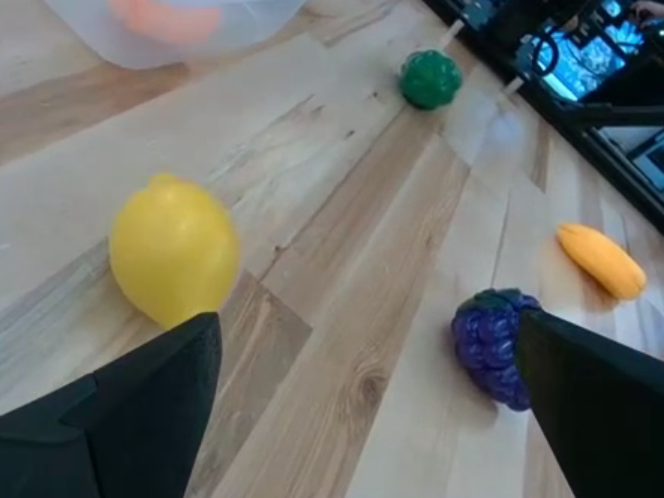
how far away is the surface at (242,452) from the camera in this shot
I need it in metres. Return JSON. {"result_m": 0.167}
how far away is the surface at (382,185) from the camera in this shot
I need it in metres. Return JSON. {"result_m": 0.321}
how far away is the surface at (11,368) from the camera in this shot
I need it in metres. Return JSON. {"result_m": 0.140}
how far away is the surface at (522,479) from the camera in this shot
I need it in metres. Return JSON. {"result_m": 0.244}
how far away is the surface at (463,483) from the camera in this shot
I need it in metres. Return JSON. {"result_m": 0.220}
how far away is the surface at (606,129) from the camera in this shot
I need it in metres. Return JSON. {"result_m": 0.685}
